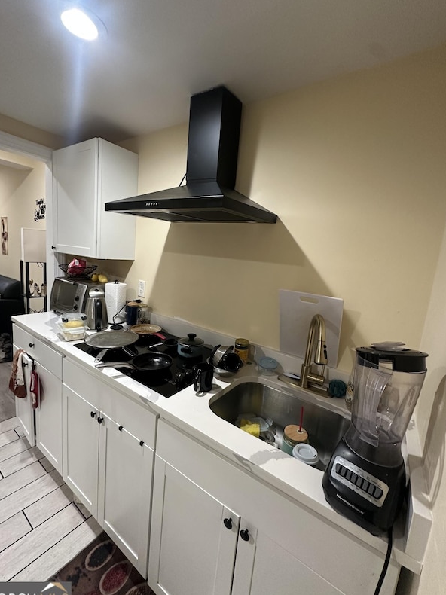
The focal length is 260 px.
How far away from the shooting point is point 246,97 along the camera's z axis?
4.42 ft

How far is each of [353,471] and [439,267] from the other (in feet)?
2.60

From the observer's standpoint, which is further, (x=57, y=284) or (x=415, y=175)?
(x=57, y=284)

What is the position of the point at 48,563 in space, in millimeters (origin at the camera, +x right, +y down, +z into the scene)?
(-829, 1260, 1218)

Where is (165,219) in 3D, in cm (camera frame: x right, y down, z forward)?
(-38, -52, 167)

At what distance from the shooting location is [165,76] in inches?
48.6

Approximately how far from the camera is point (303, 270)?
1.31m

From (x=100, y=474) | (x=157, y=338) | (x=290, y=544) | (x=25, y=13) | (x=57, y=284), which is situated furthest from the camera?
(x=57, y=284)

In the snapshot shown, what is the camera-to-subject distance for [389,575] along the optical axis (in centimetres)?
62

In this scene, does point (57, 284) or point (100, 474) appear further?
point (57, 284)

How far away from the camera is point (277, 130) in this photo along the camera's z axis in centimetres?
132

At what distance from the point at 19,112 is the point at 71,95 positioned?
589mm

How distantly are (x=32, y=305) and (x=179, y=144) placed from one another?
3.00 m

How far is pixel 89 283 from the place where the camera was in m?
1.93

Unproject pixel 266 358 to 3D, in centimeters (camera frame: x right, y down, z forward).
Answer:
(23, 33, 139)

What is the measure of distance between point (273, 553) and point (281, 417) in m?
0.53

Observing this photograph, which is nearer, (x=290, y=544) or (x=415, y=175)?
(x=290, y=544)

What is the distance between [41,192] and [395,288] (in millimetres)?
3874

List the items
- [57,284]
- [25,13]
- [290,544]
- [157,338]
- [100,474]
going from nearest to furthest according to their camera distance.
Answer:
[290,544] < [25,13] < [100,474] < [157,338] < [57,284]

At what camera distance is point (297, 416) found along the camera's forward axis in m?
1.22

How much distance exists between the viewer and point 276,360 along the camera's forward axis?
1.39m

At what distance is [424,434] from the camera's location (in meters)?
0.79

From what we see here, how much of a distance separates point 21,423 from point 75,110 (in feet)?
7.54
